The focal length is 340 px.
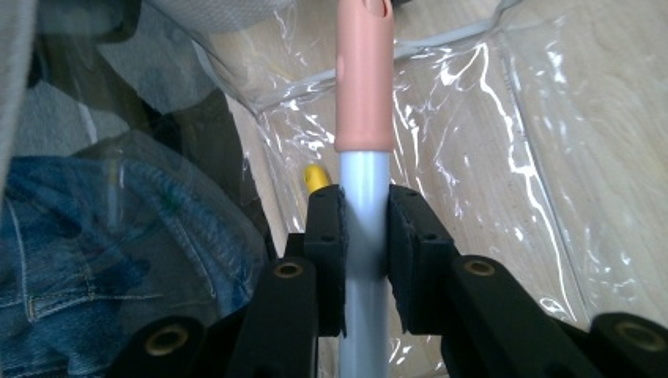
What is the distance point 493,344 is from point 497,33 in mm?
268

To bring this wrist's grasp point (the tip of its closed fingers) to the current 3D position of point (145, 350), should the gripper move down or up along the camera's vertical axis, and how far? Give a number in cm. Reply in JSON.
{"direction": "down", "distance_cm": 1.9}

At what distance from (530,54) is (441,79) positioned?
2.67 inches

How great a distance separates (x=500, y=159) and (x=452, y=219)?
57 mm

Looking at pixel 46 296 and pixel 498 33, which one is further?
pixel 498 33

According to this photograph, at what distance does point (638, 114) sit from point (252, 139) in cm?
28.6

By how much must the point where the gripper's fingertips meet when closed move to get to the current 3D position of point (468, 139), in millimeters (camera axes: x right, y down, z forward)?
(93, -44, 144)

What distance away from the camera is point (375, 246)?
0.316ft

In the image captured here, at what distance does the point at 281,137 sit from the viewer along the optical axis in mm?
271

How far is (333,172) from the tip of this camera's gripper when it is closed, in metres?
0.154

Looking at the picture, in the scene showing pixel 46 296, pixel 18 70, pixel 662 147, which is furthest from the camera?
pixel 662 147

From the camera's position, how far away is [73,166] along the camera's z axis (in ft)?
0.985

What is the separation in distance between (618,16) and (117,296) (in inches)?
15.84

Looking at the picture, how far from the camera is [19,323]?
187mm

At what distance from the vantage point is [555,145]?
251 mm

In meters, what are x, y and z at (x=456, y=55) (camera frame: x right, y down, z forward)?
(0.094, -0.101, 0.260)

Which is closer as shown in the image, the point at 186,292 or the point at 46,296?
the point at 46,296

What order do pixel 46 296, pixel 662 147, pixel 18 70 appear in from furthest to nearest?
pixel 662 147 → pixel 46 296 → pixel 18 70

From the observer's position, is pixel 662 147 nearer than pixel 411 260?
No

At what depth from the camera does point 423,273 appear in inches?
2.95

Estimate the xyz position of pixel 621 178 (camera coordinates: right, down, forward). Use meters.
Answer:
(0.208, -0.007, 0.245)

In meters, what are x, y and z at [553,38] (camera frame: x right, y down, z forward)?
(0.165, -0.113, 0.255)

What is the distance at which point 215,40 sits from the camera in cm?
27.8

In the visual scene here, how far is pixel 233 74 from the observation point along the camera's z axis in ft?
0.907

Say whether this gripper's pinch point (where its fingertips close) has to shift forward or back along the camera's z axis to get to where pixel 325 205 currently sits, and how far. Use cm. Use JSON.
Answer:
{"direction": "back", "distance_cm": 2.0}

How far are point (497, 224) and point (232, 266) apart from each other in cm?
21.5

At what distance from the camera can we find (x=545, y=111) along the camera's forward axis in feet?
0.829
